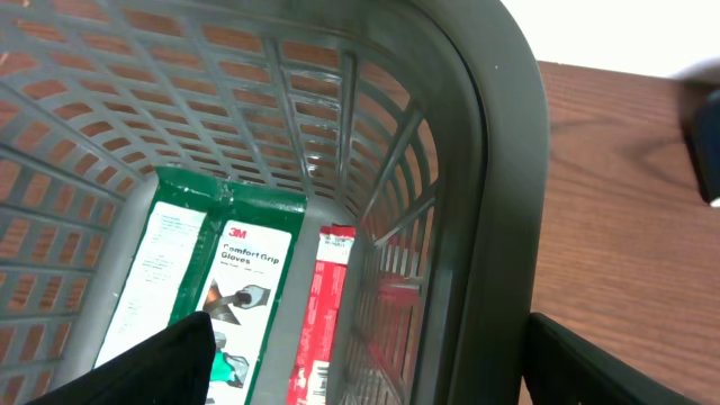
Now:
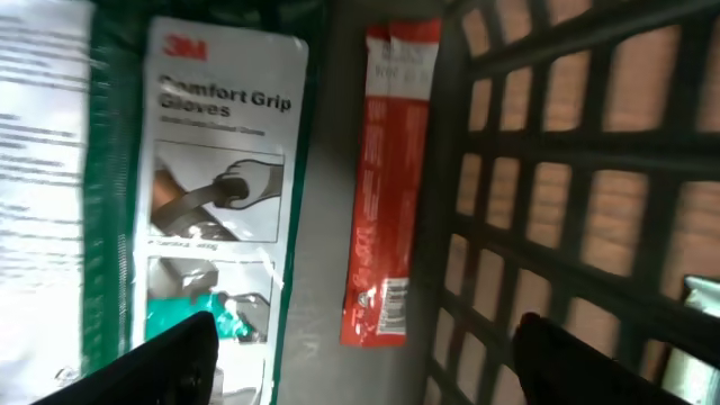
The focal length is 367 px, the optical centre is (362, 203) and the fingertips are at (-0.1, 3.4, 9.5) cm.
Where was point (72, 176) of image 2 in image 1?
[176, 283]
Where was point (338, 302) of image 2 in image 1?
[287, 372]
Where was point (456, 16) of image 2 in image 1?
[360, 226]
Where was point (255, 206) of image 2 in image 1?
[253, 308]
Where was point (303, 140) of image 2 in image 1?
[282, 278]
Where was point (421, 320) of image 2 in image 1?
[335, 393]
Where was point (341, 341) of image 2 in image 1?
[287, 400]
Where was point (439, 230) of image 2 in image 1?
[345, 334]
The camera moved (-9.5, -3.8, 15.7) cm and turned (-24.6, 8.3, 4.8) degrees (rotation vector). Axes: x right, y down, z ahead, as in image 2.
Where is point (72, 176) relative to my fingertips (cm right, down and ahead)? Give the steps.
In image 1: (176, 283)
Lens distortion: small
With the camera's turn undone = (176, 283) rotated by (24.6, -8.3, -4.8) degrees = (107, 142)
Parallax in x = 107 - 72 = 35 px
Pixels from centre = 107 - 362 = -255 px
Depth = (focal length * move right - pixels from centre * move ahead) / parallax = (367 * (-9.5) - (-255) * 15.7) / 35 = (-3486.5 - (-4003.5)) / 35 = 517 / 35 = 14.8 cm
Right of the camera ≈ -11.9 cm
Down from the camera ≈ -1.1 cm
From the fingertips = (right, down, depth) - fingertips = (-11.9, -1.1, 14.8) - (-0.1, 3.4, 9.5) = (-11.8, -4.5, 5.3) cm
Would closing now pinch that exact spot? no
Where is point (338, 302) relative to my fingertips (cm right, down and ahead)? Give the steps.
In image 1: (287, 372)
Lens distortion: small
With the camera's turn undone = (287, 372) rotated by (24.6, -8.3, -4.8) degrees = (247, 214)
Parallax in x = 247 - 338 = -91 px
Pixels from centre = 247 - 362 = -115 px
Depth = (focal length * move right - pixels from centre * move ahead) / parallax = (367 * (-9.5) - (-115) * 15.7) / (-91) = (-3486.5 - (-1805.5)) / (-91) = -1681 / (-91) = 18.5 cm
Right of the camera = (x - centre x) * depth / focal length = (338 - 362) * 18.5 / 367 = -1.2 cm
Down from the camera = (y - centre y) * depth / focal length = (302 - 203) * 18.5 / 367 = 5.0 cm
From the fingertips = (right, down, depth) - fingertips = (-1.2, 5.0, 18.5) - (-0.1, 3.4, 9.5) = (-1.1, 1.6, 9.0) cm
Would closing now pinch that exact spot? no
